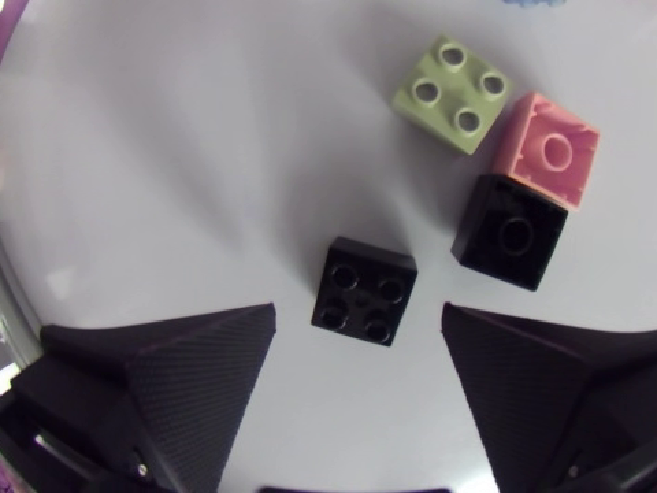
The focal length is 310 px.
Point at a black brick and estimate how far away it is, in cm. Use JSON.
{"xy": [364, 292], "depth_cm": 10.7}
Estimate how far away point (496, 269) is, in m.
0.098
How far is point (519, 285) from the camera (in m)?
0.097
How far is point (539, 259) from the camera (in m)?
0.096
